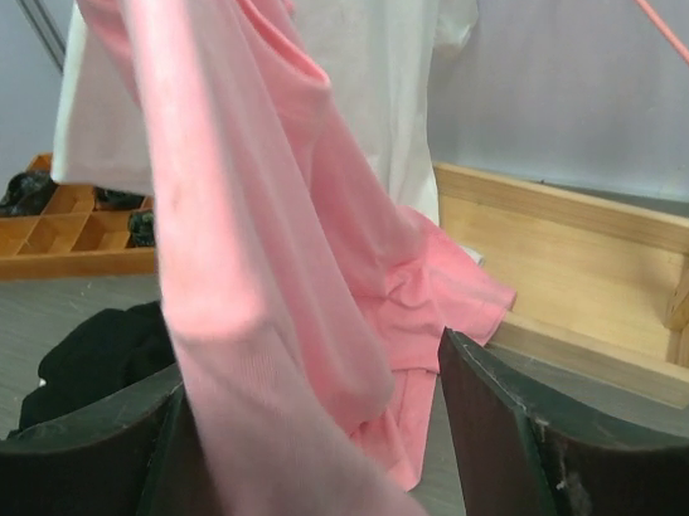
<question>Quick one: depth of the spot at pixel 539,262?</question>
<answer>649 mm</answer>
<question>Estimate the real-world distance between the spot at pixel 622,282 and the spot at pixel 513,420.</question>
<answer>620 mm</answer>
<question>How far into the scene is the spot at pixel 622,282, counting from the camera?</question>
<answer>613 mm</answer>
